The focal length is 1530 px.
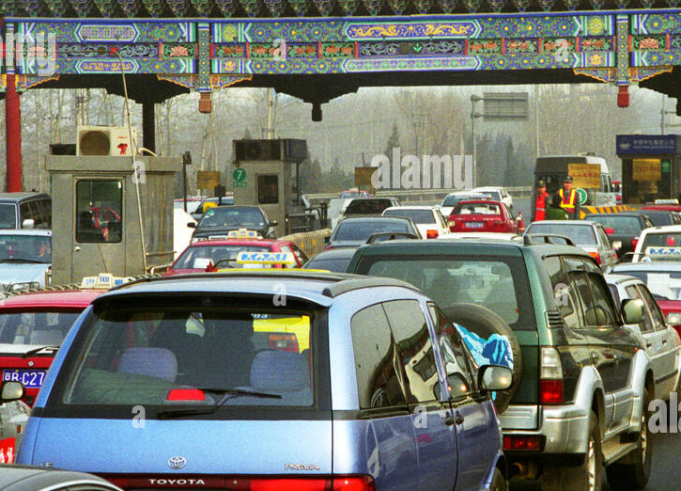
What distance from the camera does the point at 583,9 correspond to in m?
42.3

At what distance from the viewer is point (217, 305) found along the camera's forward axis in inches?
272

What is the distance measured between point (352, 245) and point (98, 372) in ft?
57.9

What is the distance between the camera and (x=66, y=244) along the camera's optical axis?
975 inches

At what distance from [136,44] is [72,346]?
3792 cm

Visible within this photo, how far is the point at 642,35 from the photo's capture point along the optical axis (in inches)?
1645

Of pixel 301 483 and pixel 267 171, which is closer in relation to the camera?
pixel 301 483

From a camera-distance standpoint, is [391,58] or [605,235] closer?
[605,235]

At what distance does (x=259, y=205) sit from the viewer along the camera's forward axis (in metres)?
46.3

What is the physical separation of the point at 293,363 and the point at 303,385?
127 mm

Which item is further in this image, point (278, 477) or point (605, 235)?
point (605, 235)

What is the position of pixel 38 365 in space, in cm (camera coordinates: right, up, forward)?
(-237, -94, 1220)

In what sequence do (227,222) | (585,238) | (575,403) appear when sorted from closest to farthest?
(575,403) < (585,238) < (227,222)

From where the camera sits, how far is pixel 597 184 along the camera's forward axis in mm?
59637

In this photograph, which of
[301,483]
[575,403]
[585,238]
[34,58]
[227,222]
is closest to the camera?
[301,483]

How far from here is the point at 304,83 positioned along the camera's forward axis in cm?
4670

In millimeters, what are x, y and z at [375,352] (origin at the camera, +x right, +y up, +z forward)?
(161, -494, 7086)

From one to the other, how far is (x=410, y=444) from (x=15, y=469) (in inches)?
114

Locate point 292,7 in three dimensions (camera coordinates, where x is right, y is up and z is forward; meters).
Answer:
(-1.37, 6.80, 43.58)

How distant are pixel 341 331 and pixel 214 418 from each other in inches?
26.3

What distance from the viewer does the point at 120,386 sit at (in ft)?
22.6

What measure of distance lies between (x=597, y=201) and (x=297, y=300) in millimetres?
56471

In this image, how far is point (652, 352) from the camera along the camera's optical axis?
13.5m
